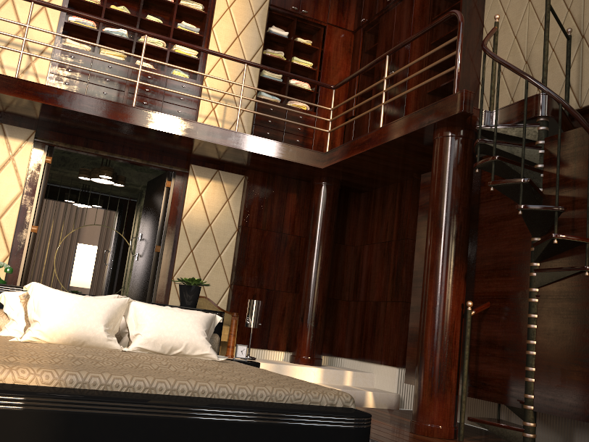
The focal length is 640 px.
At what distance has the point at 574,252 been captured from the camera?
12.9 feet

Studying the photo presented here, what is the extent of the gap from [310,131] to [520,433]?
4191 millimetres

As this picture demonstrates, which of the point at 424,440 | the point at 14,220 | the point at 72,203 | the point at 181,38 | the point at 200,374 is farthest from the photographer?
the point at 72,203

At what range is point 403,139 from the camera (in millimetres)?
5168

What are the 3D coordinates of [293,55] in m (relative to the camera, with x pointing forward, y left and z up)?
(7.66, 0.02, 1.99)

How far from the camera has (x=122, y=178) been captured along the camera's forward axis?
7.23 meters

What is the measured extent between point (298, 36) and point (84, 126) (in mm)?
2995

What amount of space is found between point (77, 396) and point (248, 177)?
4.96 metres

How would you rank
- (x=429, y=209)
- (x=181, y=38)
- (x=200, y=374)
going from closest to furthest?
(x=200, y=374) < (x=429, y=209) < (x=181, y=38)

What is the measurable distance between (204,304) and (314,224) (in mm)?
1369

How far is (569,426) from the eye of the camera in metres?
4.44

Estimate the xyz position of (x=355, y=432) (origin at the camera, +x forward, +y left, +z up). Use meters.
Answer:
(2.22, -0.21, -0.72)

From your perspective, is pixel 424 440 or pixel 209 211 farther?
pixel 209 211

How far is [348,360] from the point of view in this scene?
6.90 meters

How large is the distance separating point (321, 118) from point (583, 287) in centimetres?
337

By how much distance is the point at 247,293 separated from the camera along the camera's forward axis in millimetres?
6622

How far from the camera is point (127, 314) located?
3.50 metres

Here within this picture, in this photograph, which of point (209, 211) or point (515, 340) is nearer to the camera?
point (515, 340)

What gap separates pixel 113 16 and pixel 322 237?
321 centimetres

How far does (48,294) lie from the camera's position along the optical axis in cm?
327

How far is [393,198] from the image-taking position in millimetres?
6598

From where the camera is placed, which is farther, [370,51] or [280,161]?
[370,51]

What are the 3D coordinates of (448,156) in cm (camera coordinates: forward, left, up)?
(471, -113, 48)
